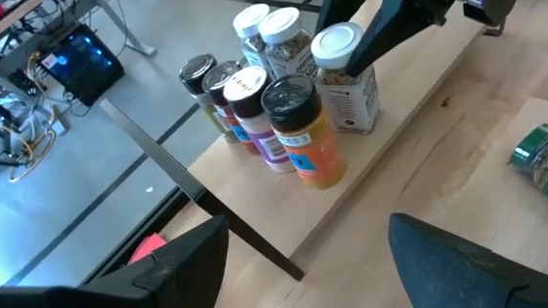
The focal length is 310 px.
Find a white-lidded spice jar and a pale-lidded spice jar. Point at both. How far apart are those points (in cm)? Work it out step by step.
White-lidded spice jar: at (248, 19), depth ≈ 33.9 cm
Pale-lidded spice jar: at (348, 92), depth ≈ 28.2 cm
Difference across the image ≈ 13.5 cm
Depth difference = 33.9 - 28.2 = 5.7 cm
Total distance = √(difference across the image² + depth difference²) = √(13.5² + 5.7²) = 14.7 cm
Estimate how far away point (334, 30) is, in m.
0.27
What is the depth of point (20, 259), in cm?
183.5
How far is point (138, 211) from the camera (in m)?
1.67
